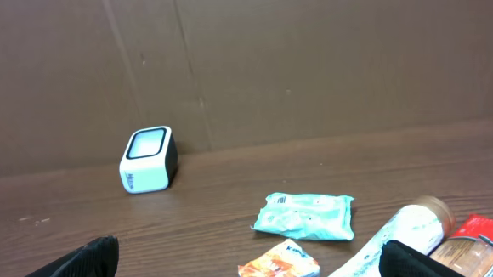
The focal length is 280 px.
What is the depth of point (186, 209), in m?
0.46
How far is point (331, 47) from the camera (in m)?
0.56
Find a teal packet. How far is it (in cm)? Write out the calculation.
Position in the image: (308, 217)
Endpoints: (259, 214), (350, 218)
Span in the image = √((350 − 259)² + (218 − 214)²) = 91 px
Real span ≈ 11.7 cm
Distance from the camera = focal length × real span ÷ span in the image = 280 × 11.7 ÷ 91 = 36.0 cm
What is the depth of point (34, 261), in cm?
40.0
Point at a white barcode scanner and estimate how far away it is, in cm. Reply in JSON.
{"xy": [148, 164], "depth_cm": 51.5}
